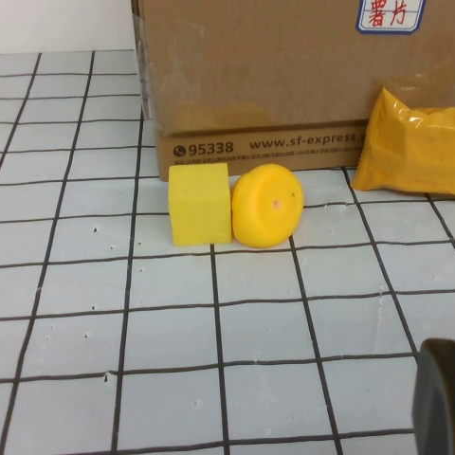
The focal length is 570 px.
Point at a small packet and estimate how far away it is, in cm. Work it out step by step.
Location: (432, 144)
Edge pixels: (425, 192), (437, 108)
Size in pixels = √((437 − 425)² + (192 − 108)²) = 85 px
Real size ≈ 5.4 cm
Depth = focal length × real size / size in pixels = 570 × 5.4 / 85 = 36.2 cm
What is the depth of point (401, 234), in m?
0.35
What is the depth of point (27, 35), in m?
0.53
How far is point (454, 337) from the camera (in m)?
0.29
